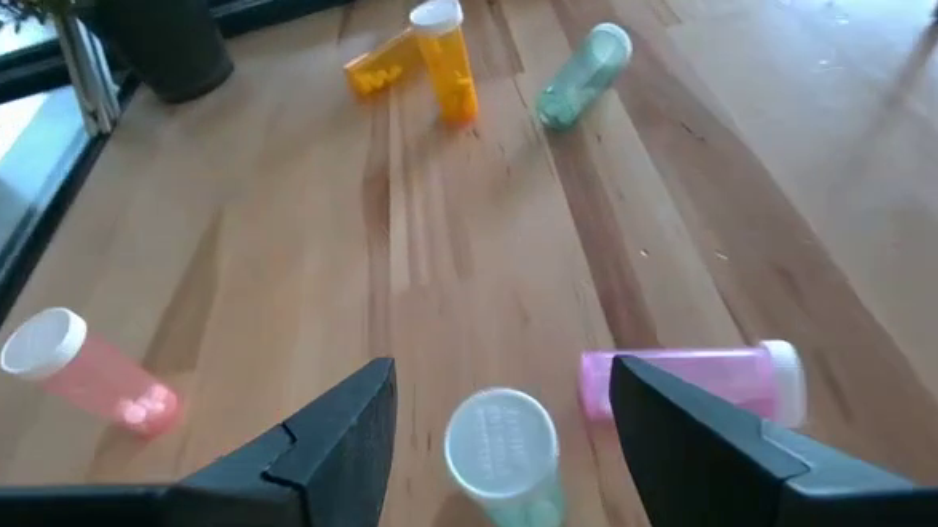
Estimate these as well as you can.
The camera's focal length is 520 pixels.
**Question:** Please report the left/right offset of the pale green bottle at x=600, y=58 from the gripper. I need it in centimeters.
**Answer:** 6.4 to the right

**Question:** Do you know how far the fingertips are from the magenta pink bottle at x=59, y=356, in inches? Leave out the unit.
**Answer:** 6.3

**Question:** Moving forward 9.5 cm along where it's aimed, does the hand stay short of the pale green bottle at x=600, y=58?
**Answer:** Yes

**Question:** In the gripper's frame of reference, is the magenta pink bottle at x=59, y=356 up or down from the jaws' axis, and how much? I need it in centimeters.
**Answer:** 2.7 down

